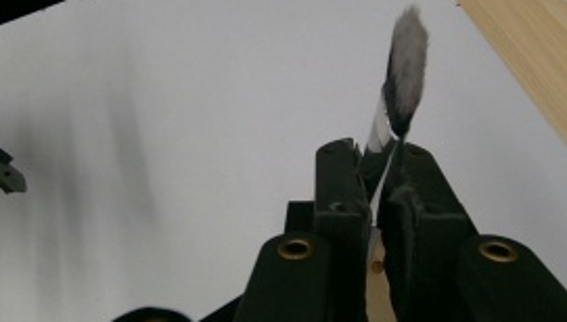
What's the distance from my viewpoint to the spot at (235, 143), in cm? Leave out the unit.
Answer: 37.6
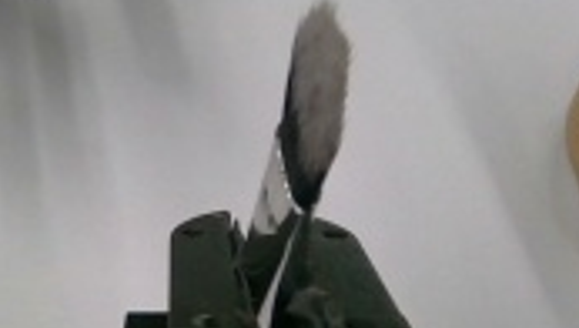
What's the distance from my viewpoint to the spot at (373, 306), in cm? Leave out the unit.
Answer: 8.4
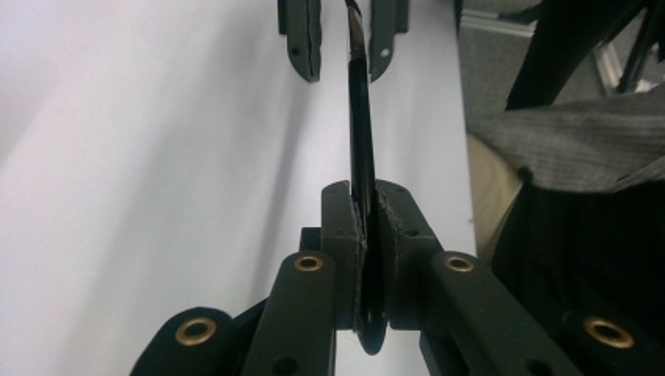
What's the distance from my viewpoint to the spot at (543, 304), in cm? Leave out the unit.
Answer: 27.0
